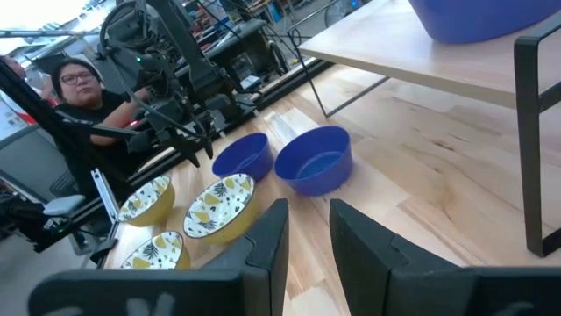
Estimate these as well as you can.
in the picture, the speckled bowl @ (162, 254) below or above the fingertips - below
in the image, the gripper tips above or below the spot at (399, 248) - above
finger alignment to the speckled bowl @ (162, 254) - left: 18.6 centimeters, then down: 22.1 centimeters
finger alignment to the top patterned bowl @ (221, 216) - left: 10.7 centimeters, then down: 18.8 centimeters
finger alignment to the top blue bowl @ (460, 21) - right: 11.8 centimeters, then up: 7.8 centimeters
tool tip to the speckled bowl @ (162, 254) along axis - 24.4 centimeters
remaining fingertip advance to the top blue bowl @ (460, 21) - 12.9 centimeters
